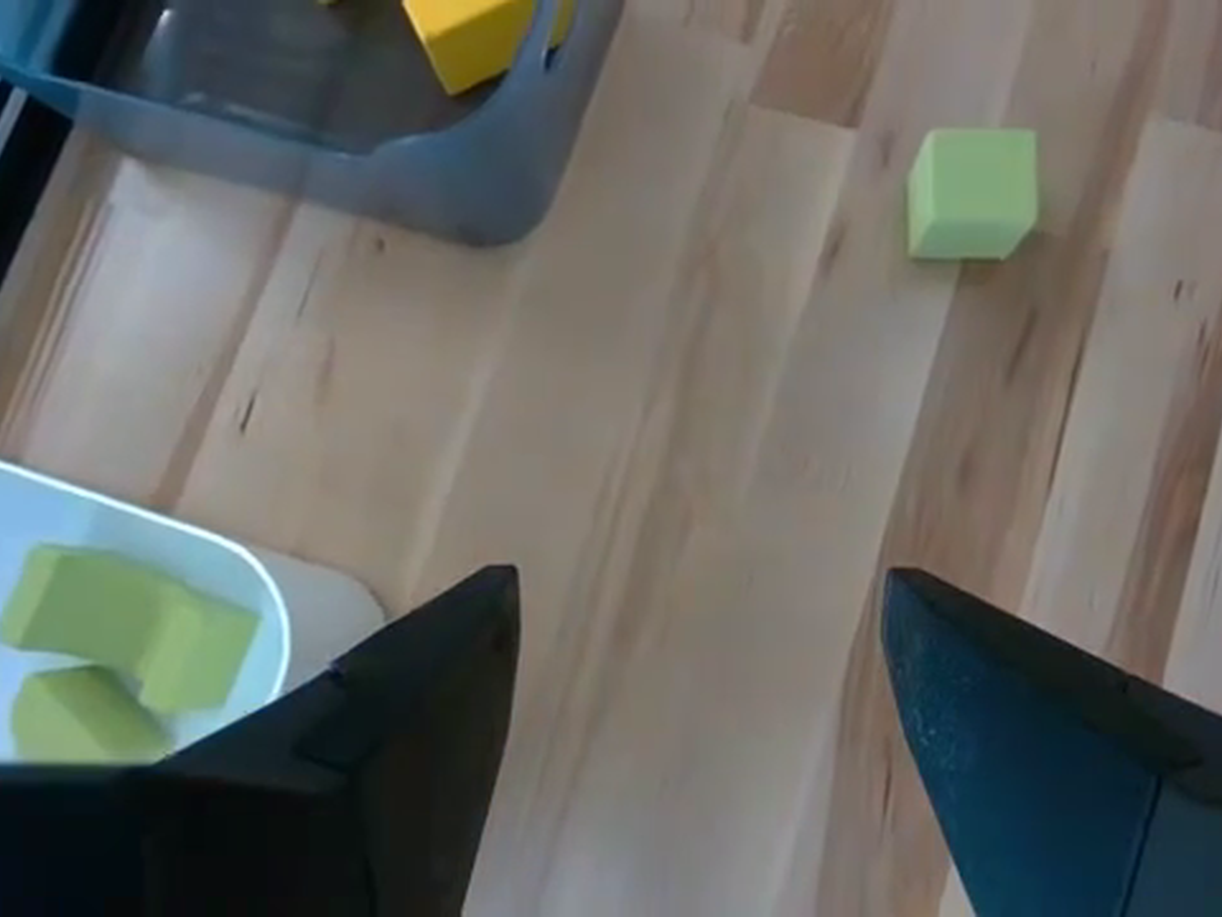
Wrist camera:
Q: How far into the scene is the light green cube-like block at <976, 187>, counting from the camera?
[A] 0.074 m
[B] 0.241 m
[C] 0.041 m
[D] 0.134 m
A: [B] 0.241 m
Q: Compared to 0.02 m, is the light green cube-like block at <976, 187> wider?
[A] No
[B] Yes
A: [B] Yes
